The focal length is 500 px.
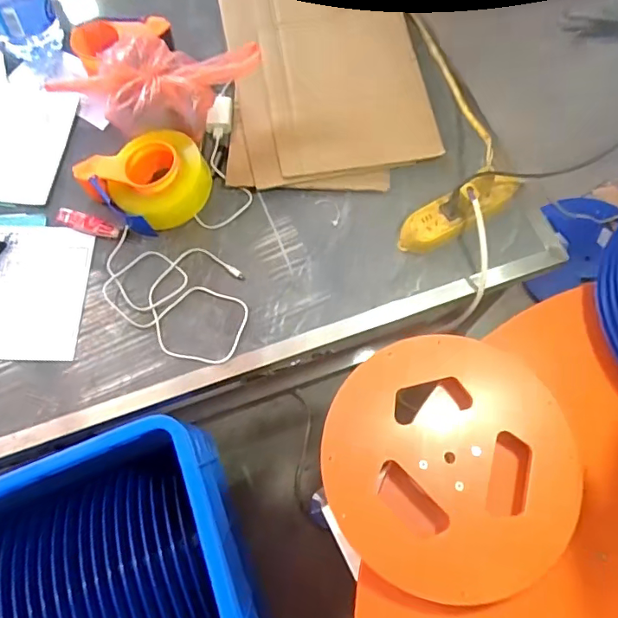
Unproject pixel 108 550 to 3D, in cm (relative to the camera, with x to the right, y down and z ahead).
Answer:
(-27.1, 32.7, 68.1)

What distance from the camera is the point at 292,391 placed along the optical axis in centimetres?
105.2

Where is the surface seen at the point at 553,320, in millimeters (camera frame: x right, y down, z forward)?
(290, 14, 597)

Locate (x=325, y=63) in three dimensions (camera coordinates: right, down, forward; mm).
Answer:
(27, -389, 799)

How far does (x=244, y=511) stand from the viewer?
105.5 cm

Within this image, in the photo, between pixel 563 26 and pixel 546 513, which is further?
pixel 563 26

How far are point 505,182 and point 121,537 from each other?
72.6 cm

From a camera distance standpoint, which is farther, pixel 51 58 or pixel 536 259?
pixel 51 58

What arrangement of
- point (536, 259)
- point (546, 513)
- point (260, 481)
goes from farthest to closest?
1. point (260, 481)
2. point (536, 259)
3. point (546, 513)

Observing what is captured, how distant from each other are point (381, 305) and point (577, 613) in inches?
16.06

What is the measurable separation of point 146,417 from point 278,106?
1.649ft

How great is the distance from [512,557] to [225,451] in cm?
65.3

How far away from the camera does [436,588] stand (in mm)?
509

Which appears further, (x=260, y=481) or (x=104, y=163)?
(x=260, y=481)

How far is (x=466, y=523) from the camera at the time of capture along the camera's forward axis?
1.721 feet

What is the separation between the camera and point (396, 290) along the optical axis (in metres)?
0.715

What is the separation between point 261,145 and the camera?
0.772 metres

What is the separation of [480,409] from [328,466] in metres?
0.183

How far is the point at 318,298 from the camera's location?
0.715 metres

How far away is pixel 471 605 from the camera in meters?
0.500

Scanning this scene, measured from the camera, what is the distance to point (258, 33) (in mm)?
833

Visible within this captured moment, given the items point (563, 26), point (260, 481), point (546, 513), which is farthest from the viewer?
point (563, 26)

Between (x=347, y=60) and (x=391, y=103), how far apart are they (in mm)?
104
